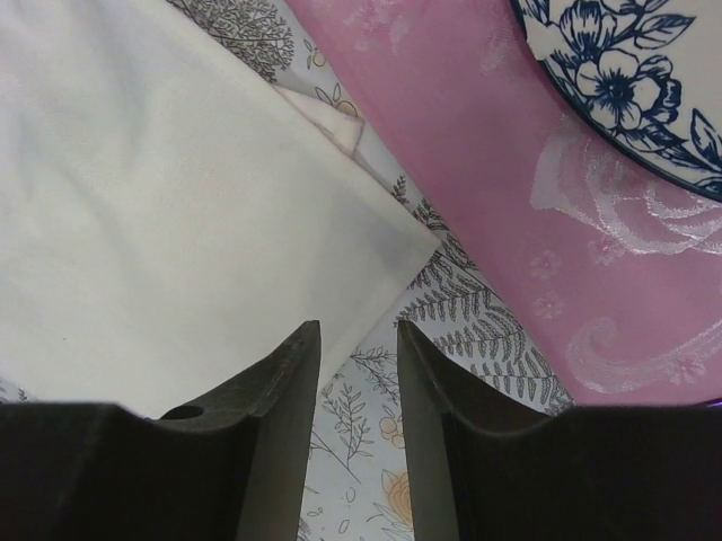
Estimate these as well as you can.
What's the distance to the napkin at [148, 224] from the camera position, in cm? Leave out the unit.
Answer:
21.2
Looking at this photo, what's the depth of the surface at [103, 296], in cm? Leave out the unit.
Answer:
23.5
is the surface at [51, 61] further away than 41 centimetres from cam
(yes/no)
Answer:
No
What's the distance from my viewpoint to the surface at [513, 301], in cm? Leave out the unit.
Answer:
17.4
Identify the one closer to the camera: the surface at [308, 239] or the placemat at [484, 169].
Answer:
placemat at [484, 169]
